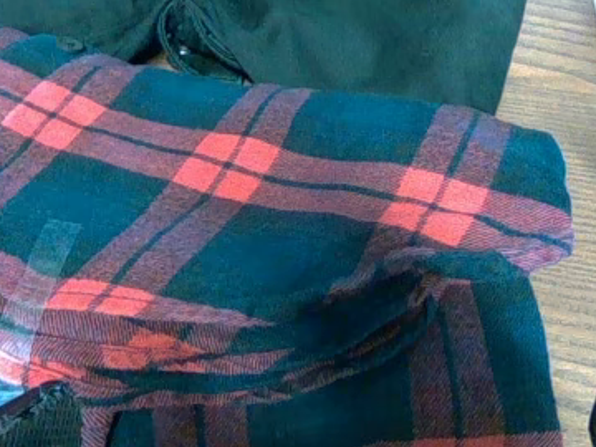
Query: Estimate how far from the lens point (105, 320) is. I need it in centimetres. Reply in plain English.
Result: 17.2cm.
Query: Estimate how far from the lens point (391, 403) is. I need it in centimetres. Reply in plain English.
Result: 17.6cm.
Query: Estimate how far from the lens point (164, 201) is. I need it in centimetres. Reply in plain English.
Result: 20.3cm.
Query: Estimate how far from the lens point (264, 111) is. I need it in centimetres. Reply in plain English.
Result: 21.3cm.
